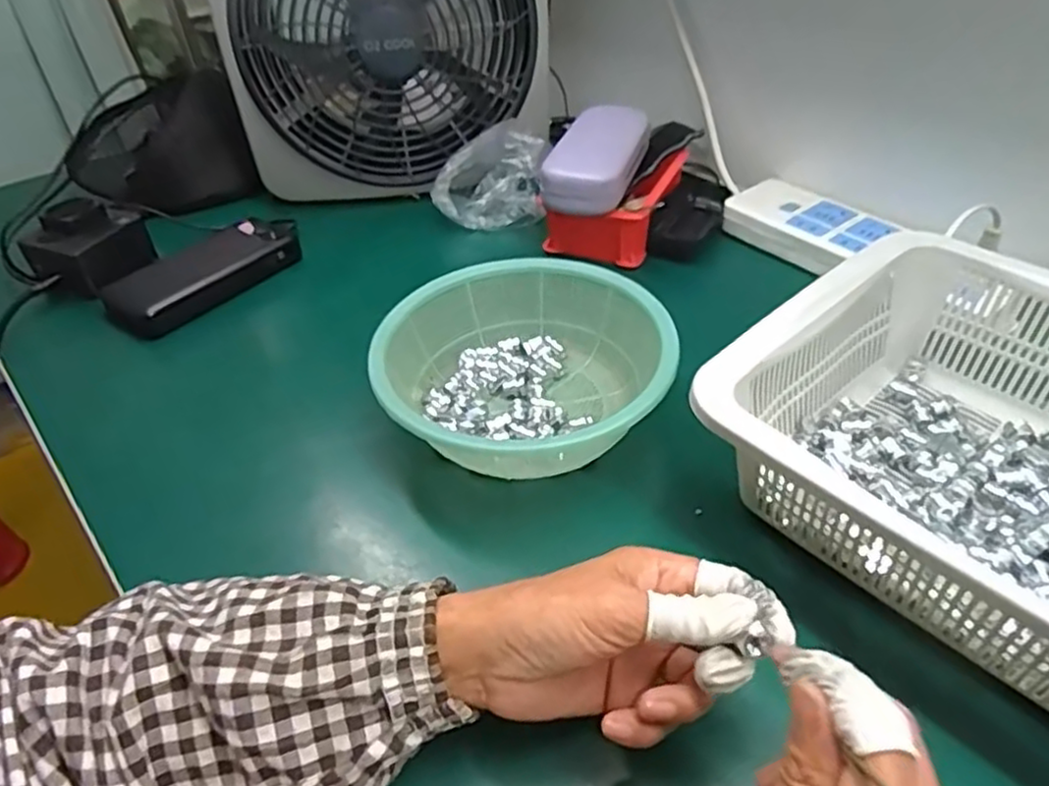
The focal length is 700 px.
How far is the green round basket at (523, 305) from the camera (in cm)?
45.6
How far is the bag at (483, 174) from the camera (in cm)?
66.1
